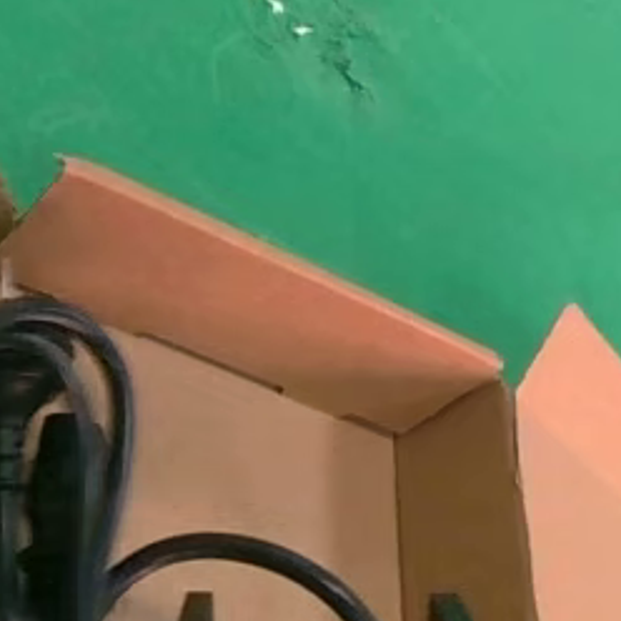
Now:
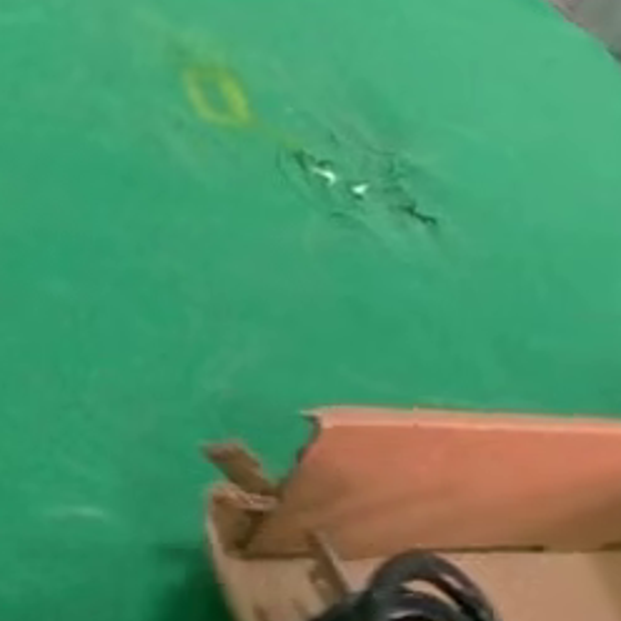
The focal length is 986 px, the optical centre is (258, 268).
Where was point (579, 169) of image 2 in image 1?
[551, 109]
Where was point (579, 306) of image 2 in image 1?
[466, 222]
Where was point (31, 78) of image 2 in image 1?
out of view
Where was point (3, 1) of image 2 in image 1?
out of view
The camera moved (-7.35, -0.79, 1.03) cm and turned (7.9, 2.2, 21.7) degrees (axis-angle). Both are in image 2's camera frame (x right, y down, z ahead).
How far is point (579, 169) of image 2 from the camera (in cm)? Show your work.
Same point in image 1: (551, 109)
Lens distortion: small
Without the rotation = (551, 109) rotated by (-7.9, -2.2, -21.7) degrees = (454, 157)
Parallax in x = 454 − 579 = -125 px
Pixels from centre = 454 − 258 = 196 px
Depth = (focal length × move right − pixels from centre × move ahead) / parallax = (986 × (-7.35) − 196 × 1.03) / (-125) = (-7247.1 − 201.88) / (-125) = -7448.98 / (-125) = 59.6 cm
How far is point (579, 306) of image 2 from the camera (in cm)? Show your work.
Same point in image 1: (466, 222)
Lens distortion: small
Without the rotation = (466, 222) rotated by (-7.9, -2.2, -21.7) degrees = (421, 289)
Parallax in x = 421 − 579 = -158 px
Pixels from centre = 421 − 258 = 163 px
Depth = (focal length × move right − pixels from centre × move ahead) / parallax = (986 × (-7.35) − 163 × 1.03) / (-158) = (-7247.1 − 167.89) / (-158) = -7414.99 / (-158) = 46.9 cm
